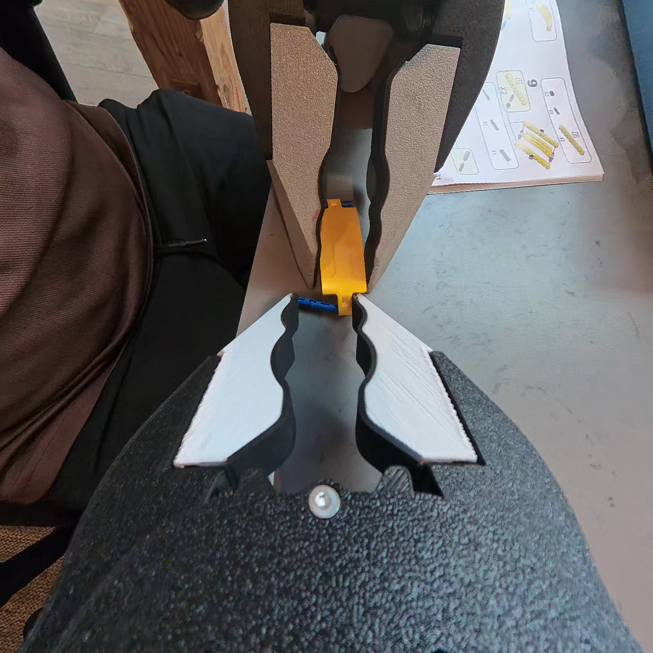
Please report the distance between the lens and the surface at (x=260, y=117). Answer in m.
0.106 meters from the camera.
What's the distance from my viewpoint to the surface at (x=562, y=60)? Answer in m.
0.202 meters or so.
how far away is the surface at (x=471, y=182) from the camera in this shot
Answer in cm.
Looks like 17.8 centimeters.
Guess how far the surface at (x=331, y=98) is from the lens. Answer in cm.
That's 10.5 centimeters.
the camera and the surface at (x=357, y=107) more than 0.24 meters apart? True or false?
False
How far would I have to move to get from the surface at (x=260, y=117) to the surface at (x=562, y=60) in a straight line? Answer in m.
Best guess: 0.250 meters.
